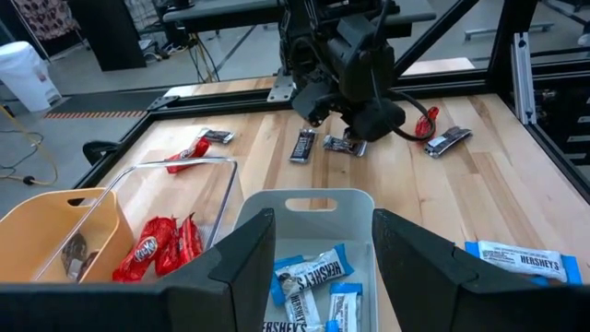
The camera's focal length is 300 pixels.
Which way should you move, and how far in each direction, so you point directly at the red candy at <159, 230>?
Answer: Left 0.18 meters and down 0.14 meters.
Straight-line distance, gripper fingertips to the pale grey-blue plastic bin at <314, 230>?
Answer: Approximately 0.25 meters.
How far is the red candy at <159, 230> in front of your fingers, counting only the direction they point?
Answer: Approximately 0.22 meters.
